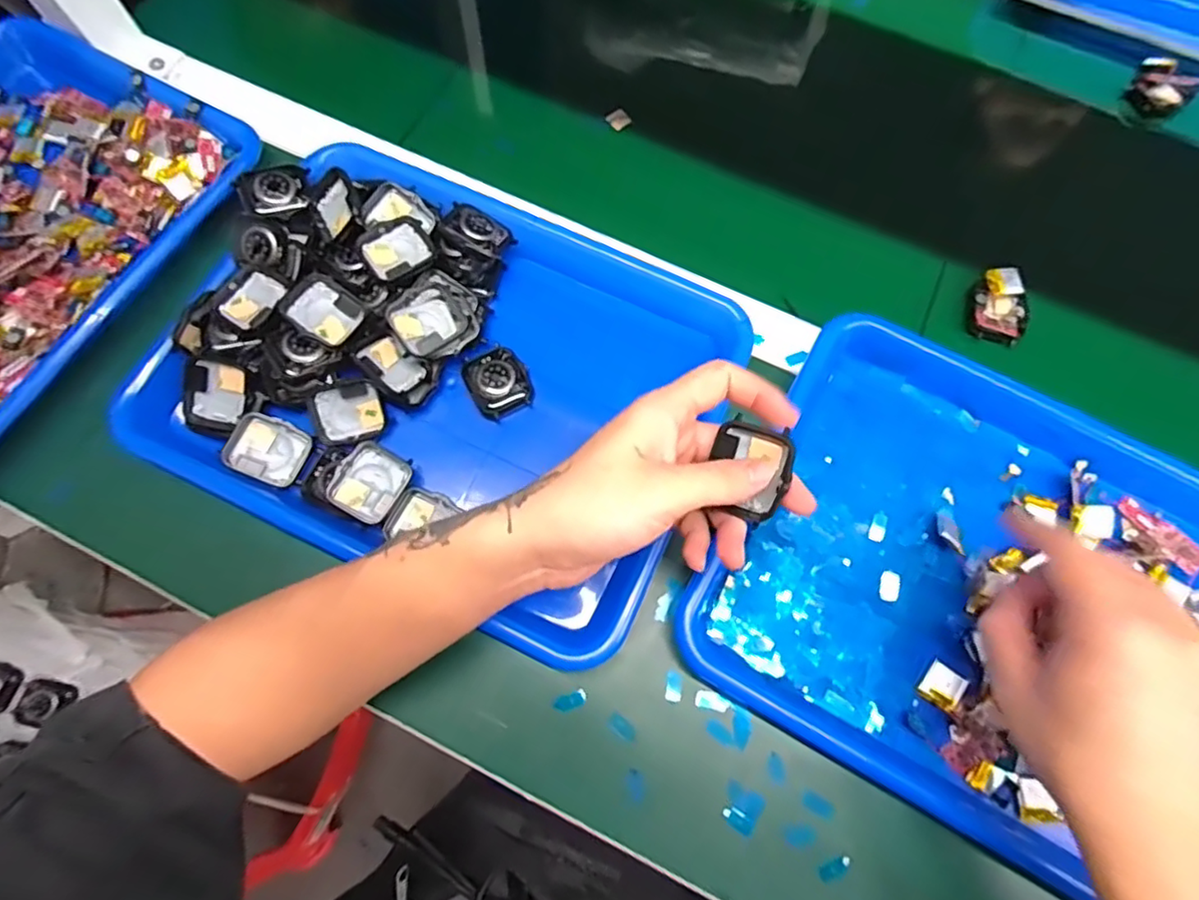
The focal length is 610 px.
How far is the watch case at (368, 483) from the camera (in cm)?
36.2
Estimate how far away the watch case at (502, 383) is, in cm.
38.8
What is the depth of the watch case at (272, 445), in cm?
37.2
